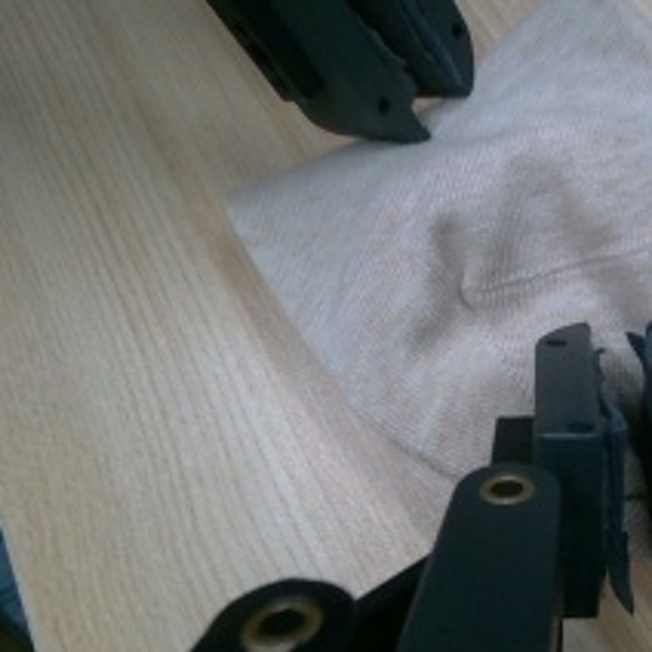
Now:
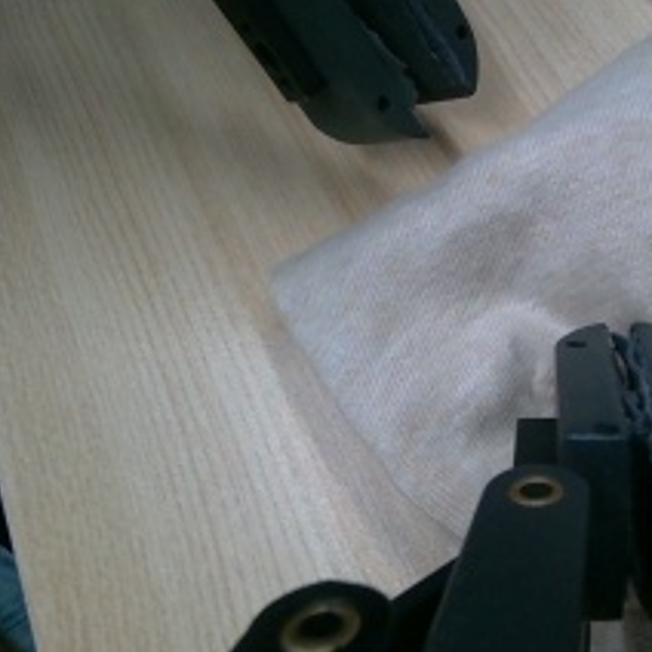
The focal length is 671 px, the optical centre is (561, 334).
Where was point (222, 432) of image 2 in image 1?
[181, 354]
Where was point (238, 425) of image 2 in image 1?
[196, 348]
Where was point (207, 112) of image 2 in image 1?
[162, 60]
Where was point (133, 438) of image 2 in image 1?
[96, 364]
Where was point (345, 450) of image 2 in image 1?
[298, 366]
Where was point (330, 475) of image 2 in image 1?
[284, 389]
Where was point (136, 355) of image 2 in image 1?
[98, 288]
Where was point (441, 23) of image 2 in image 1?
moved
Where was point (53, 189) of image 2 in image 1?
[13, 137]
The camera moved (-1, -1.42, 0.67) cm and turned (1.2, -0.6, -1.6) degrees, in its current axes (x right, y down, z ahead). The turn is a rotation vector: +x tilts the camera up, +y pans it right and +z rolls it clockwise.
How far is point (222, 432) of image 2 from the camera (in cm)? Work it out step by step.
Same point in image 1: (181, 354)
Lens distortion: small
With the camera's turn undone = (181, 354) rotated by (-1.2, 0.6, 1.6) degrees = (189, 357)
Parallax in y = 357 − 432 = -75 px
Pixels from centre = 357 − 334 = 23 px
Depth = (focal length × move down − pixels from centre × move ahead) ÷ parallax = (671 × (-1.42) − 23 × 0.67) ÷ (-75) = (-952.82 − 15.41) ÷ (-75) = -968.23 ÷ (-75) = 12.9 cm
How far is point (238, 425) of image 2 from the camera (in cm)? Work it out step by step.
Same point in image 1: (196, 348)
Lens distortion: small
With the camera's turn undone = (196, 348) rotated by (-1.2, 0.6, 1.6) degrees = (204, 352)
Parallax in y = 352 − 425 = -73 px
Pixels from centre = 352 − 334 = 18 px
Depth = (focal length × move down − pixels from centre × move ahead) ÷ parallax = (671 × (-1.42) − 18 × 0.67) ÷ (-73) = (-952.82 − 12.06) ÷ (-73) = -964.88 ÷ (-73) = 13.2 cm
